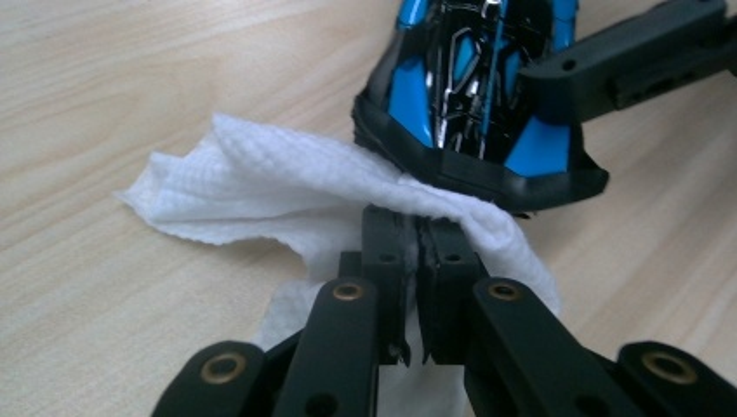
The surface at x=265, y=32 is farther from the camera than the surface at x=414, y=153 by 57 millimetres.
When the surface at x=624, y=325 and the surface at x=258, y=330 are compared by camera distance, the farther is the surface at x=624, y=325.
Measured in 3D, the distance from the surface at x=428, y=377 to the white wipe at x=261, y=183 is 59 millimetres.
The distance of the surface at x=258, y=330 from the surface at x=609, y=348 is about 103 millimetres.
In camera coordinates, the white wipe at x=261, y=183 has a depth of 89 millimetres.
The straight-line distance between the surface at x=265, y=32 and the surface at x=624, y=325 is 162 millimetres.
